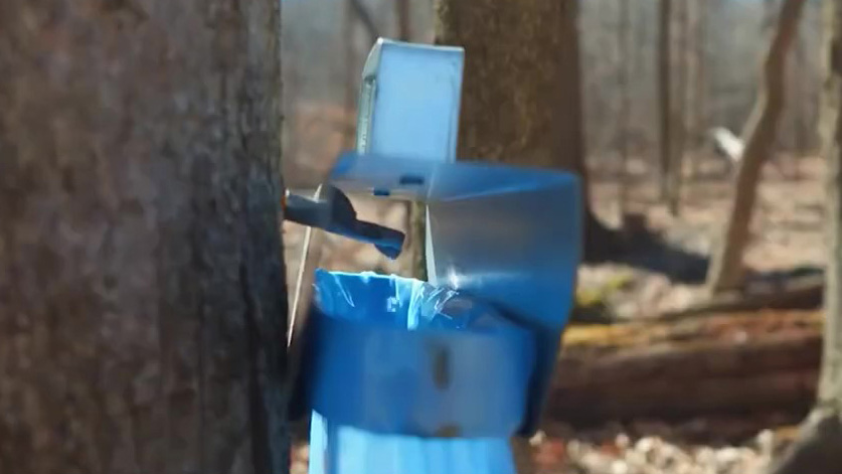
For the blue bag holder @ column 475, row 261, is its width over 0.1m? Answer: yes
